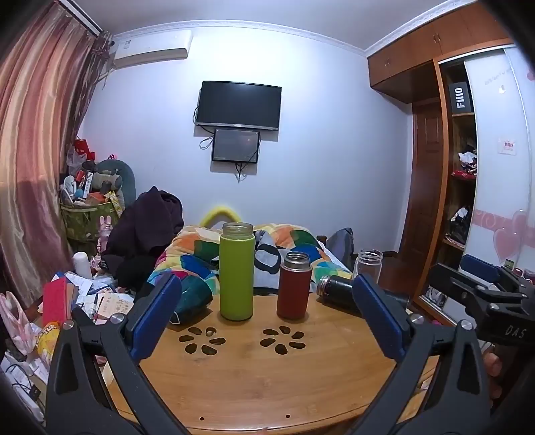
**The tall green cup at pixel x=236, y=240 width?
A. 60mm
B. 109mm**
A

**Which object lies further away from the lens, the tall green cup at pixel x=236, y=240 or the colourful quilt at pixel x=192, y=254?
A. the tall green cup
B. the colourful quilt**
B

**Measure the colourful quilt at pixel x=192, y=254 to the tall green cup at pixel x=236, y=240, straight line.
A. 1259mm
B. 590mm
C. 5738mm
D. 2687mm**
B

